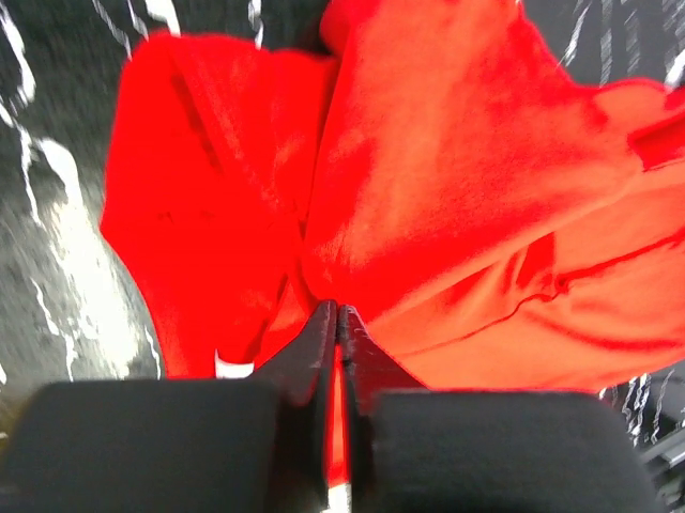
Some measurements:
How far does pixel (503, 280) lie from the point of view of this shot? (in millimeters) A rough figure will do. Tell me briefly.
263 millimeters from the camera.

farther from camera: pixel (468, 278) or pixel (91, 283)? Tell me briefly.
pixel (468, 278)

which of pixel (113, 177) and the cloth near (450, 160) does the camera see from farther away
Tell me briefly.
That would be the cloth near (450, 160).

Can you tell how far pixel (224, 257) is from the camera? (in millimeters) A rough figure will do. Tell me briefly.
I'd estimate 194 millimeters.

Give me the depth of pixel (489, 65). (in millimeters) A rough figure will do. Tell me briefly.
It's roughly 205 millimeters from the lens.

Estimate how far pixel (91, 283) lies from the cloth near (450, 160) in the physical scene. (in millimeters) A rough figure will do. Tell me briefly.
171 millimeters or so.

